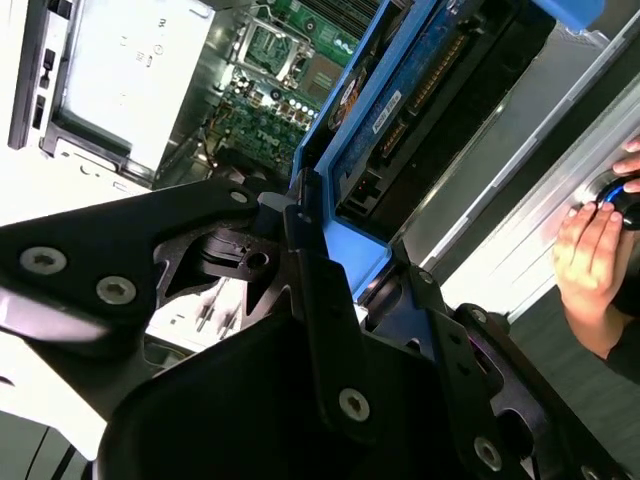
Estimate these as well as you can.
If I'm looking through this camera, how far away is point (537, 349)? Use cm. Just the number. 179
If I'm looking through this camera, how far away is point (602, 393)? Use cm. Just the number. 192
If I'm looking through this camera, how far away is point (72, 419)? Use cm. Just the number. 7
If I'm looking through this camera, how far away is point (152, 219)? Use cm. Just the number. 9
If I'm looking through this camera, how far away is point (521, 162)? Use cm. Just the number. 29
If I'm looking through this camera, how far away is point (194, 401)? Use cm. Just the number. 6
